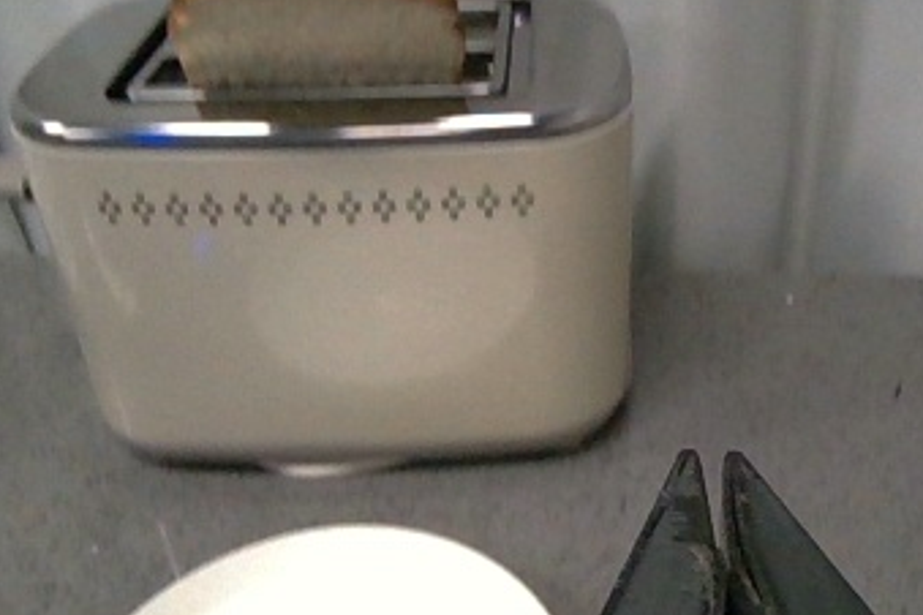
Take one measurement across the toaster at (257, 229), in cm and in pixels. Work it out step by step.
Physical span ≈ 23.4 cm
Edges: (51, 237), (630, 217)
Span in pixels = sqrt((630 - 51)^2 + (237 - 217)^2) = 579 px
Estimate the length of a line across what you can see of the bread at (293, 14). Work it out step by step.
Physical span ≈ 9.7 cm
Edges: (170, 14), (456, 14)
Span in pixels = 456 - 170 = 286 px
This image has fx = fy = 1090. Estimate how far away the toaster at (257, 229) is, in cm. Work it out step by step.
Depth = focal length * physical span / span in pixels = 1090 * 23.4 / 579 = 44.1 cm
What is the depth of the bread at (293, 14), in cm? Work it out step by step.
Depth = focal length * physical span / span in pixels = 1090 * 9.7 / 286 = 37.0 cm
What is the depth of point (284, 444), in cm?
48.3
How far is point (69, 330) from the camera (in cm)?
59.5
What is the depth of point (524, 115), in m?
0.410
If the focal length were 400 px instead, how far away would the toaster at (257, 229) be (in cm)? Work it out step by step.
Depth = focal length * physical span / span in pixels = 400 * 23.4 / 579 = 16.2 cm
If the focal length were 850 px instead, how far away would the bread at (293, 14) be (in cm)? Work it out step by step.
Depth = focal length * physical span / span in pixels = 850 * 9.7 / 286 = 28.8 cm
